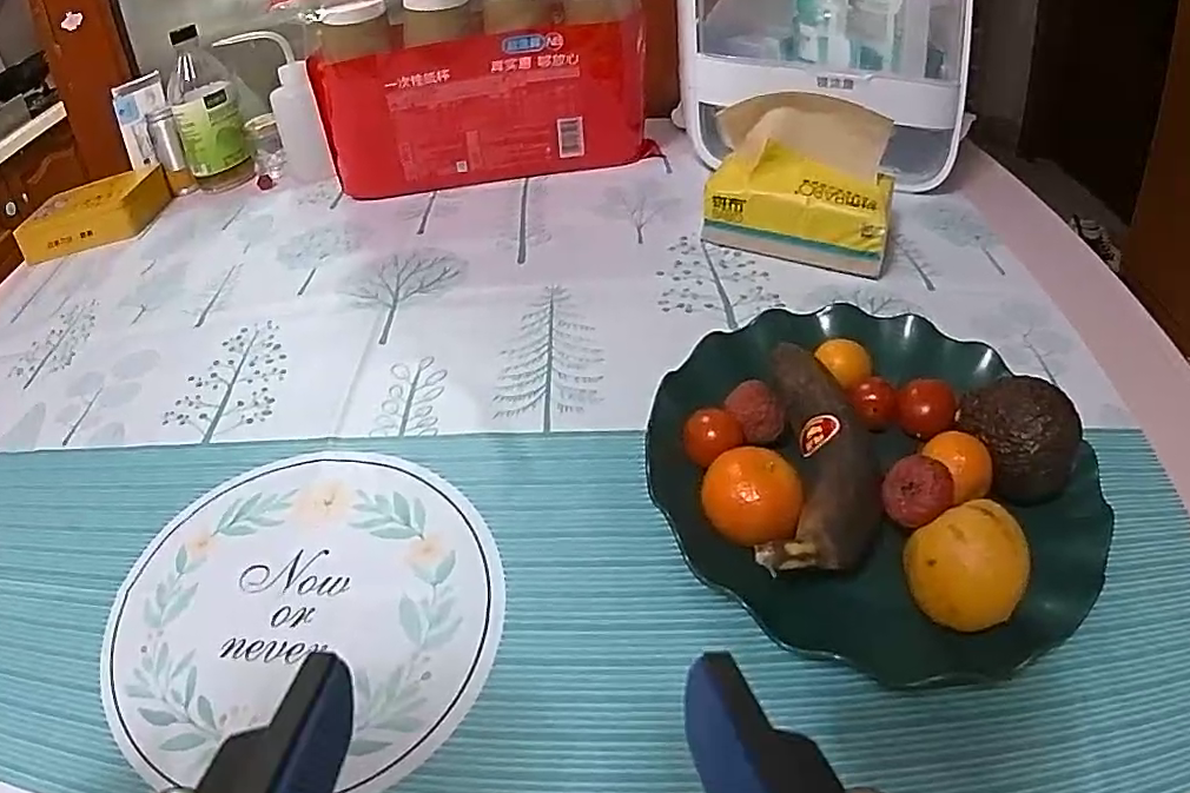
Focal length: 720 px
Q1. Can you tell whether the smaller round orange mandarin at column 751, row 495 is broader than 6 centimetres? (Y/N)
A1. N

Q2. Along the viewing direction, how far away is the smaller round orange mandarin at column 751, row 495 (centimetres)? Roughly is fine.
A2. About 29 centimetres

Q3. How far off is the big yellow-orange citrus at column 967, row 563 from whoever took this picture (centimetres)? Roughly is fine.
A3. About 23 centimetres

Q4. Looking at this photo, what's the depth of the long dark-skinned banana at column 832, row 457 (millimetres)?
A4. About 288 millimetres

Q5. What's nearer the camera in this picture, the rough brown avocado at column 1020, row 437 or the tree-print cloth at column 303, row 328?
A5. The rough brown avocado

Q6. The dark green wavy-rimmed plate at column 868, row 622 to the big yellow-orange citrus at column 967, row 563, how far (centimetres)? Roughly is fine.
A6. About 5 centimetres

